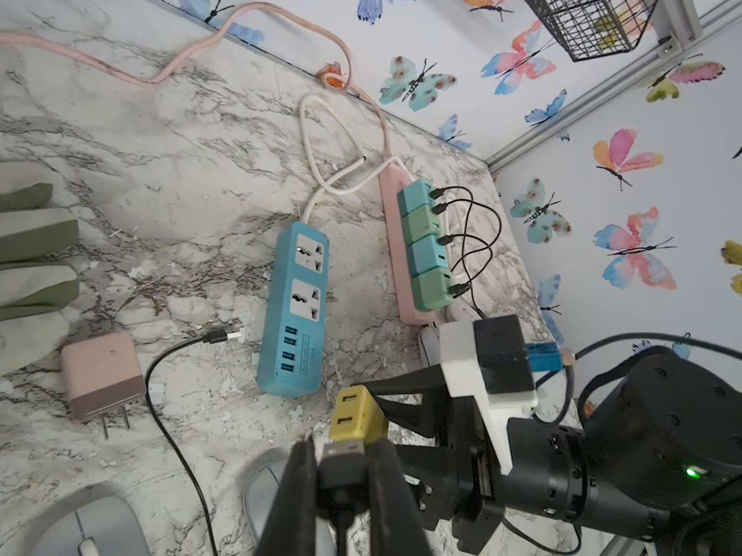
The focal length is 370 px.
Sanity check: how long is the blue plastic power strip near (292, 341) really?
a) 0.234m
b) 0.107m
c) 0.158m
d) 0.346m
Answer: c)
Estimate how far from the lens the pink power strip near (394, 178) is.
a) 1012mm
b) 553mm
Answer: b)
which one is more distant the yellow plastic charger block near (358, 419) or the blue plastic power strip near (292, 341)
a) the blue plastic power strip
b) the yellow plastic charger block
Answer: a)
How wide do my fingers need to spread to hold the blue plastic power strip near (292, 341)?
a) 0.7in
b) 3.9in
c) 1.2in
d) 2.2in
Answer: d)
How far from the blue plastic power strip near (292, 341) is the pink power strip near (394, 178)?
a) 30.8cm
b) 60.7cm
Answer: a)
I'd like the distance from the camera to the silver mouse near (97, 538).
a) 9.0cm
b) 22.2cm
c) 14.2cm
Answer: b)
